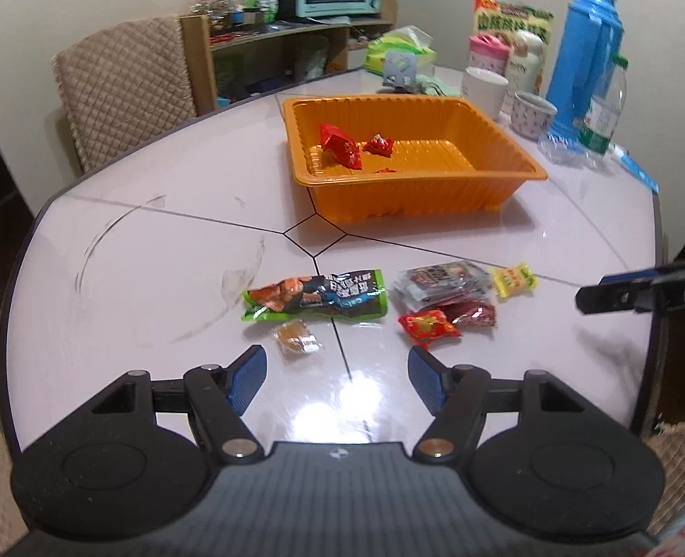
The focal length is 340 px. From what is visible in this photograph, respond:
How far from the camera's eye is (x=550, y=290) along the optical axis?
29.6cm

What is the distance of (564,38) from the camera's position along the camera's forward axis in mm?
421

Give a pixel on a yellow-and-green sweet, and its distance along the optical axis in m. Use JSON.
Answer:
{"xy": [513, 280], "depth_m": 0.284}

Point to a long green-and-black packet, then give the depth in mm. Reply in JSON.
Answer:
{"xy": [315, 295], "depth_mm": 256}

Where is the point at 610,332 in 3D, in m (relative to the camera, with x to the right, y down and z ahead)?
(0.279, 0.059, 0.264)

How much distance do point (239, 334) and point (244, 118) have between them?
1.356 ft

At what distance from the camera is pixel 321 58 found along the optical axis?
1.18m

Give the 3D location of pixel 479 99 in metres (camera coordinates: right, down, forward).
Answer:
(0.251, -0.324, 0.512)

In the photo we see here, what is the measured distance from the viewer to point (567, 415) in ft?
0.21

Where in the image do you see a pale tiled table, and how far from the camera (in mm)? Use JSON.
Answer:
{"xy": [122, 273], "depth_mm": 291}

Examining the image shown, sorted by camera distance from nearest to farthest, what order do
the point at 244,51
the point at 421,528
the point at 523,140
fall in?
the point at 421,528 → the point at 523,140 → the point at 244,51

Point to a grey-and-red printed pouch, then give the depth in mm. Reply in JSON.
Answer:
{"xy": [442, 278], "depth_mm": 262}

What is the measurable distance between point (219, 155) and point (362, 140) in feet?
0.67

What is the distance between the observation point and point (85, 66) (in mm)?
616

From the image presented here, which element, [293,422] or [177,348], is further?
[177,348]

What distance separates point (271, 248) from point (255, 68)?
53.36 inches

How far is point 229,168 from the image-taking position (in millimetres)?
405

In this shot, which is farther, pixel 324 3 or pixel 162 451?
pixel 324 3

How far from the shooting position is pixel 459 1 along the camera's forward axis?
936 mm

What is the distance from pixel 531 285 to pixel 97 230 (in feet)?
1.60

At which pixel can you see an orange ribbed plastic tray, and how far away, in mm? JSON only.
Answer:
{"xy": [415, 196], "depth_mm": 323}

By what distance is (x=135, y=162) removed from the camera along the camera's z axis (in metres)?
0.43
